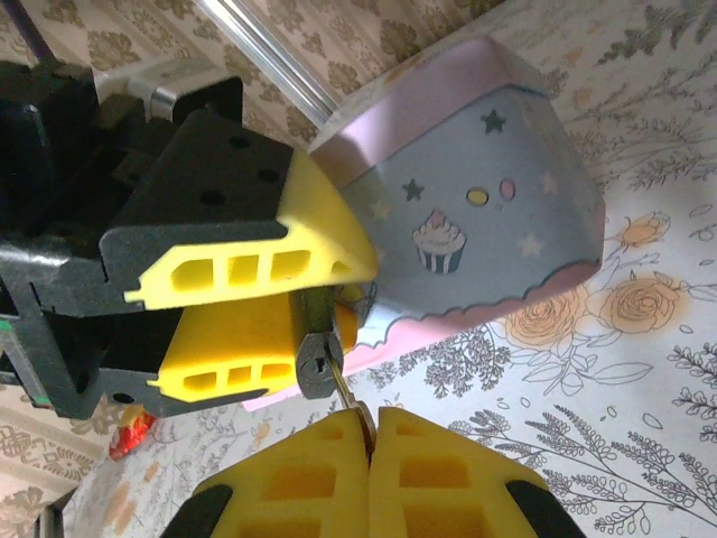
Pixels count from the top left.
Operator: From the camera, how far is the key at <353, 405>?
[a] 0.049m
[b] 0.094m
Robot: b
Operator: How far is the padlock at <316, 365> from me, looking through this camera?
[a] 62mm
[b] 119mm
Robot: b
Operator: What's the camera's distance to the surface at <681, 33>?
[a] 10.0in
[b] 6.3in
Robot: a
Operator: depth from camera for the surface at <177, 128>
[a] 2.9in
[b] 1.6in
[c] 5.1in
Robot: c
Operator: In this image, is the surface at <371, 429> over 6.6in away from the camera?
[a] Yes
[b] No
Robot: b
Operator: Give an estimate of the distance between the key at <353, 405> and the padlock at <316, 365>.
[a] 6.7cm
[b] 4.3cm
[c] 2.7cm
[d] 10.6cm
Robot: c
